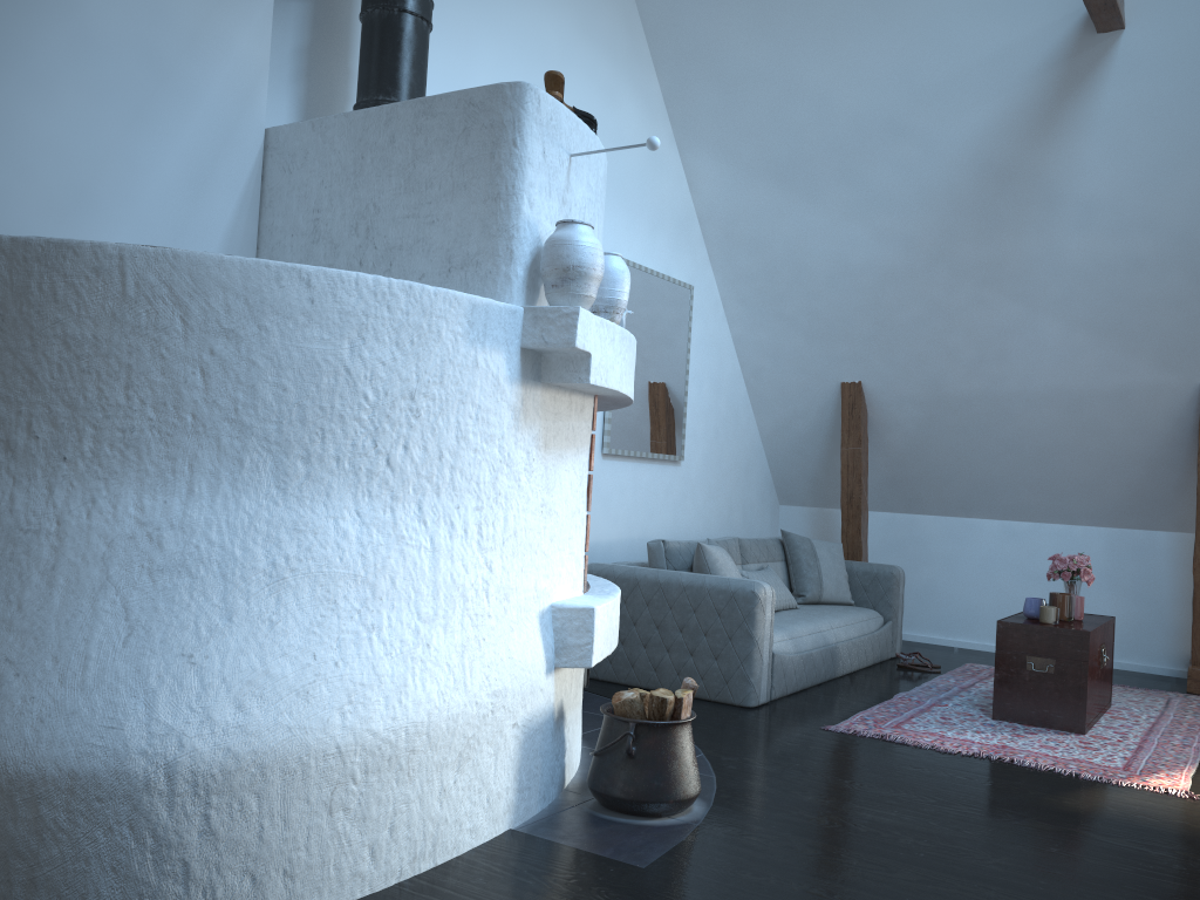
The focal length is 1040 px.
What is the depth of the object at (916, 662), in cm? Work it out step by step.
Edge pixels: (897, 660), (940, 666)
Real size ≈ 27.4 cm
Size in pixels = sqrt((940 - 897)^2 + (666 - 660)^2) = 43 px
Depth = focal length * real size / size in pixels = 1040 * 27.4 / 43 = 662.7 cm
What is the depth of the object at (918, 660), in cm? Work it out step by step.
Edge pixels: (897, 662), (940, 666)
Real size ≈ 28.0 cm
Size in pixels = sqrt((940 - 897)^2 + (666 - 662)^2) = 43 px
Depth = focal length * real size / size in pixels = 1040 * 28.0 / 43 = 677.2 cm
